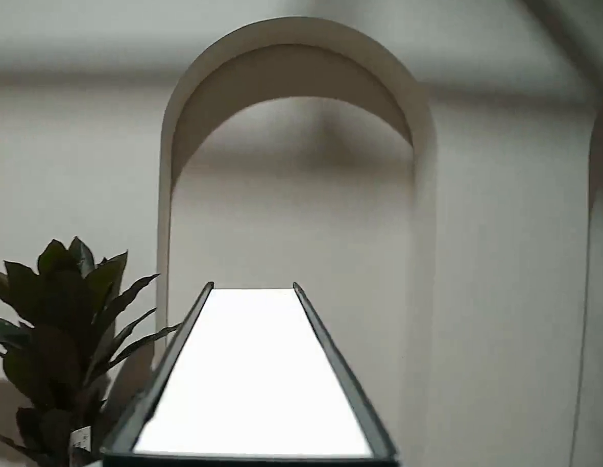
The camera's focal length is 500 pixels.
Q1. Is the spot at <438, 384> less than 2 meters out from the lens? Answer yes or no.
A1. Yes.

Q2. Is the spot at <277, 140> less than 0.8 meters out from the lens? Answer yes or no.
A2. No.

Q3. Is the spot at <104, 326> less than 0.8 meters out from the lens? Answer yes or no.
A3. No.

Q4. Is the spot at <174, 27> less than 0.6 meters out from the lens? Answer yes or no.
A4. No.

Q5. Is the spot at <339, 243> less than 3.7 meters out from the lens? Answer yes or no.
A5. Yes.

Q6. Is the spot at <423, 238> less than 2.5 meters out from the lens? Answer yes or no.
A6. Yes.

